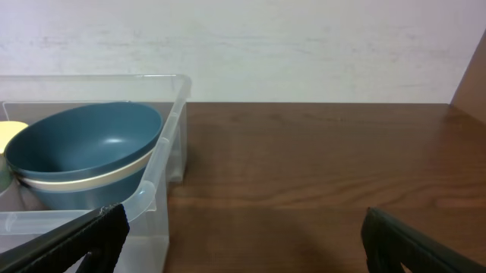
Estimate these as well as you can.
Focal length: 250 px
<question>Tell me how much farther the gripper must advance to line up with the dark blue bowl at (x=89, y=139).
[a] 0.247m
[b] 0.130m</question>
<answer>a</answer>
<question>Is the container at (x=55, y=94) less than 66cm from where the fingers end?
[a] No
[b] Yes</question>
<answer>b</answer>
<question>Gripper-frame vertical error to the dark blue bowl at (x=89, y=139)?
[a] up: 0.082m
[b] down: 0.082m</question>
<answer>b</answer>
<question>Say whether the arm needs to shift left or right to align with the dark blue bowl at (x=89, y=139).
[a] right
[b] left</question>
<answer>b</answer>
